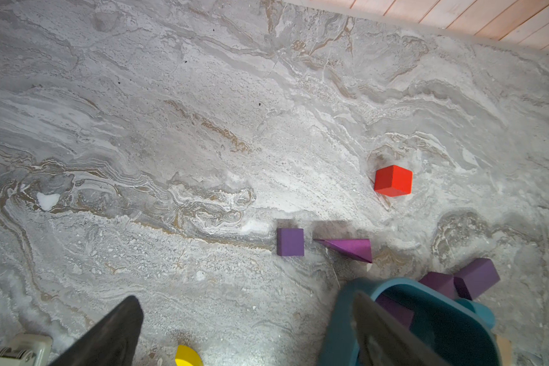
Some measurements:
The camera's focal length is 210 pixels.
If the gripper and the purple brick at pixel (476, 278) were listed in the camera's left-to-right order, would the purple brick at pixel (476, 278) come last?
Yes.
After a vertical cut through the gripper's center, which piece, left or right, should I keep to get rid of the purple cube at pixel (290, 237)?
Left.
If this image were shown on a transparent display and viewed from its back, is the purple cube at pixel (290, 237) to the right or left of the purple brick at pixel (476, 278)?
Right.
To drag the teal storage bin at pixel (451, 329) away from the centre of the photo, which way should it be pulled, left or right?
Right.
